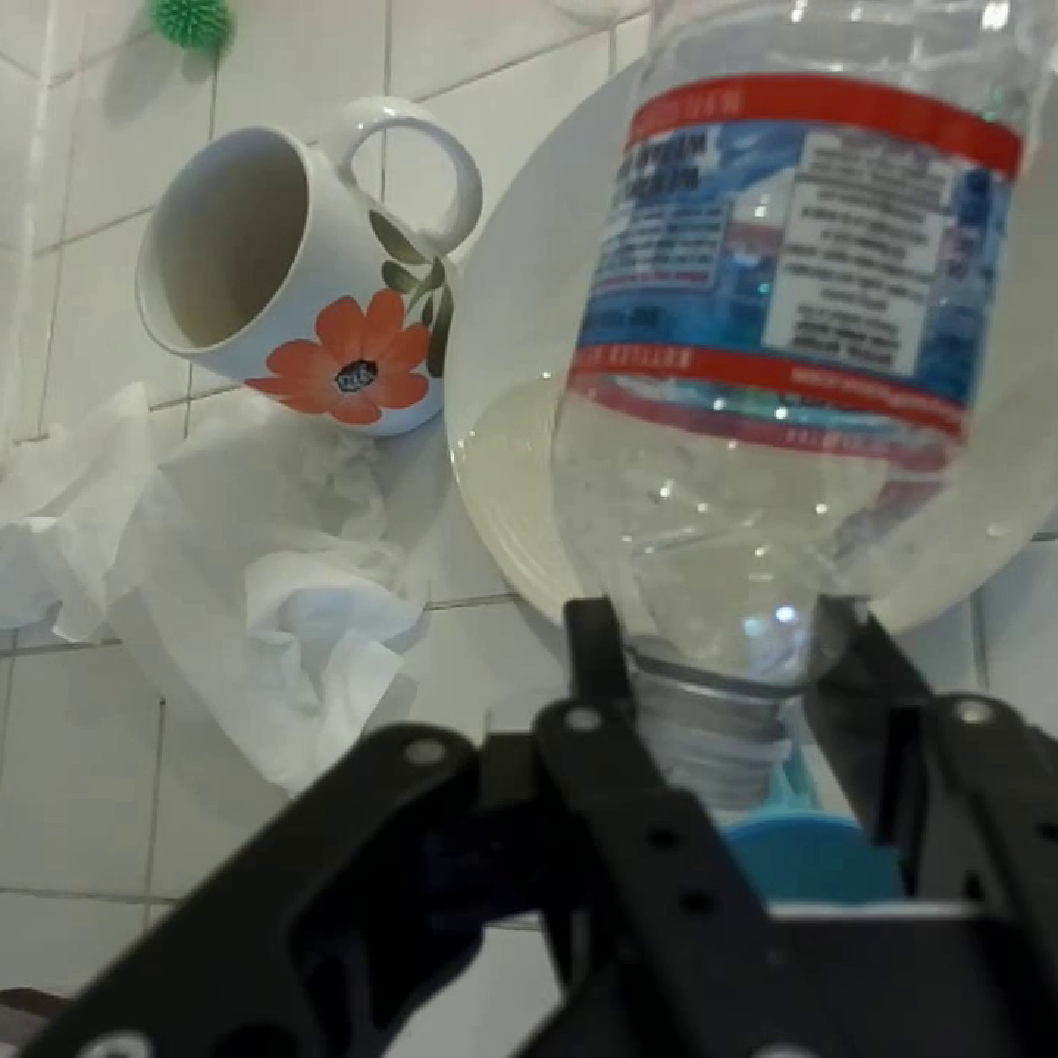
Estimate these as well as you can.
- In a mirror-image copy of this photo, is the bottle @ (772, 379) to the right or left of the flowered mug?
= left
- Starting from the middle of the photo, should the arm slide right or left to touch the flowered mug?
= left
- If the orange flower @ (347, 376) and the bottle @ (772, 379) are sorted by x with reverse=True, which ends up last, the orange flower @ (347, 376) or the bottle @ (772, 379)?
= the orange flower
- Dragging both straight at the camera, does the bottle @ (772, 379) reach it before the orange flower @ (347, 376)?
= yes
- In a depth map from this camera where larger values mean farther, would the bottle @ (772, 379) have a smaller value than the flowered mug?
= yes
